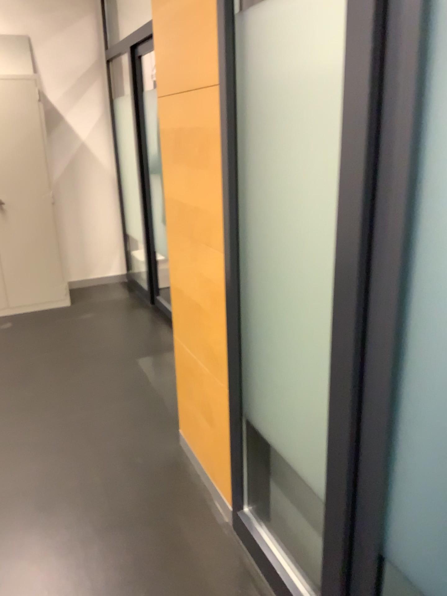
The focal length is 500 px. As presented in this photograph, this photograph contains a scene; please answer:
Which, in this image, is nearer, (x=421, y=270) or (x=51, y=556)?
(x=421, y=270)

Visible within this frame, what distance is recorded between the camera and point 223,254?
5.22ft

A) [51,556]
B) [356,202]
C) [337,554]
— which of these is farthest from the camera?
[51,556]

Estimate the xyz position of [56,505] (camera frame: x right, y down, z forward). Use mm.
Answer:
(-683, 876, 2045)

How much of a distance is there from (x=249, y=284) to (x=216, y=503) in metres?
1.03

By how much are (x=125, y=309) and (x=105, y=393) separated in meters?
1.43

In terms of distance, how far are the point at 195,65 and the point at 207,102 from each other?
0.14 metres

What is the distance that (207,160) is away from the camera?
1.62m

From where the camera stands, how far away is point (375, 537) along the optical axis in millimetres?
1143

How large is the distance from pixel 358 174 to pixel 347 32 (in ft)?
0.82

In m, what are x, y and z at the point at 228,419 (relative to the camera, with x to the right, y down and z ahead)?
(0.02, 0.44, 1.71)

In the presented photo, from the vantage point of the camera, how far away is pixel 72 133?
4559mm

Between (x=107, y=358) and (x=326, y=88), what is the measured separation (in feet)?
8.79

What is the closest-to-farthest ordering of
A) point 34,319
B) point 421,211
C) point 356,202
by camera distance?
point 421,211
point 356,202
point 34,319

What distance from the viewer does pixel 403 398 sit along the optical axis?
1000 millimetres

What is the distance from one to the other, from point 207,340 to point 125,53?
3679 millimetres

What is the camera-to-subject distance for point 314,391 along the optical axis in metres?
1.25

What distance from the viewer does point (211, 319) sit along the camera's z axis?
1821mm

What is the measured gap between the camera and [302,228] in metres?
1.21

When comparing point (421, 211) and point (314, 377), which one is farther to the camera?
point (314, 377)

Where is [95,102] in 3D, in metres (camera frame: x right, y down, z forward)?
(-1.17, -1.73, 4.58)

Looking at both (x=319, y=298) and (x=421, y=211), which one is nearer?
(x=421, y=211)

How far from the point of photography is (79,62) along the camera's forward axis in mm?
4430
